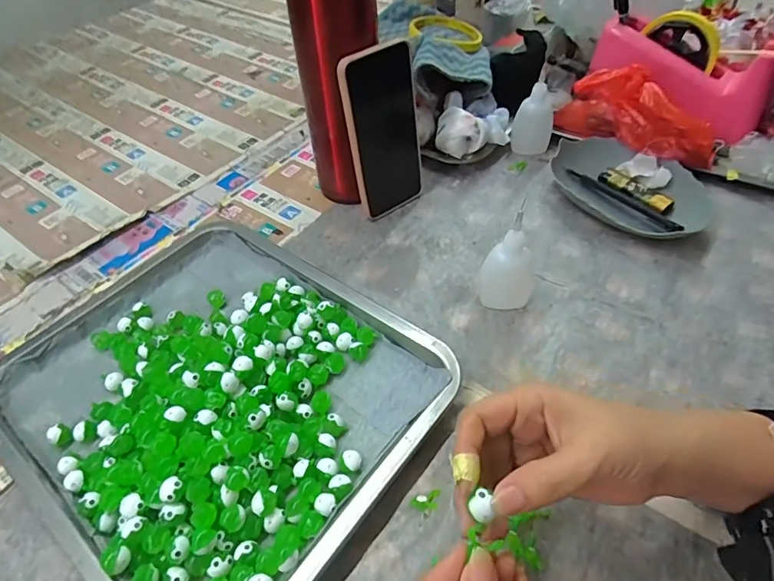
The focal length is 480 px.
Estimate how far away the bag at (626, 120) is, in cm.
52.4
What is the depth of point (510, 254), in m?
0.38
